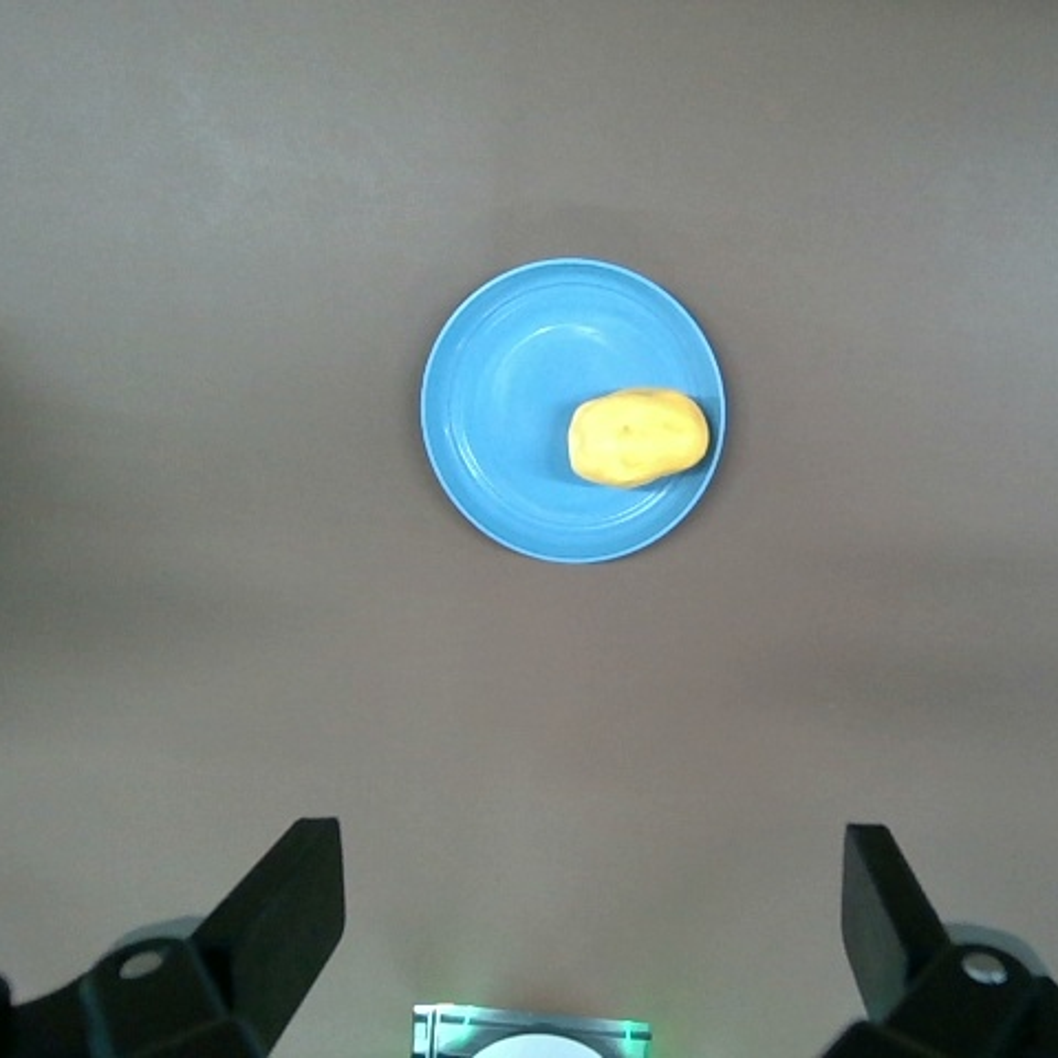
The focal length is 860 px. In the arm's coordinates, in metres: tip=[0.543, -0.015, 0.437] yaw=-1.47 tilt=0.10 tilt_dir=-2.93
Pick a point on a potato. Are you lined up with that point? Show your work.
Potato: pixel (640, 435)
Spot straight below the gripper: (628, 482)
Gap right in the image: about 0.009 m
Gap up in the image: about 0.036 m
Image right, in the arm's axes = (cos(yaw), sin(yaw)) = (cos(-1.47), sin(-1.47)) = (0.101, -0.995)
Image up, in the arm's axes = (-sin(yaw), cos(yaw)) = (0.995, 0.101)
Move = gap right * image right + gap up * image up = 0.009 * (0.101, -0.995) + 0.036 * (0.995, 0.101) = (0.037, -0.005) m
New position = tip + move = (0.543, -0.015) + (0.037, -0.005) = (0.580, -0.020) m
Distance to move = sqrt(0.037^2 + (-0.005)^2) = 0.037 m
Lined up (within 0.02 m)? 0.037 >= 0.02, so no
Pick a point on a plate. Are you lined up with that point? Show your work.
Plate: pixel (501, 417)
Spot straight below the gripper: (628, 482)
Gap right in the image: about -0.085 m
Gap up in the image: about 0.046 m
Image right, in the arm's axes = (cos(yaw), sin(yaw)) = (cos(-1.47), sin(-1.47)) = (0.101, -0.995)
Image up, in the arm's axes = (-sin(yaw), cos(yaw)) = (0.995, 0.101)
Move = gap right * image right + gap up * image up = -0.085 * (0.101, -0.995) + 0.046 * (0.995, 0.101) = (0.037, 0.089) m
New position = tip + move = (0.543, -0.015) + (0.037, 0.089) = (0.580, 0.074) m
Distance to move = sqrt(0.037^2 + 0.089^2) = 0.096 m
Lined up (within 0.02 m)? 0.096 >= 0.02, so no
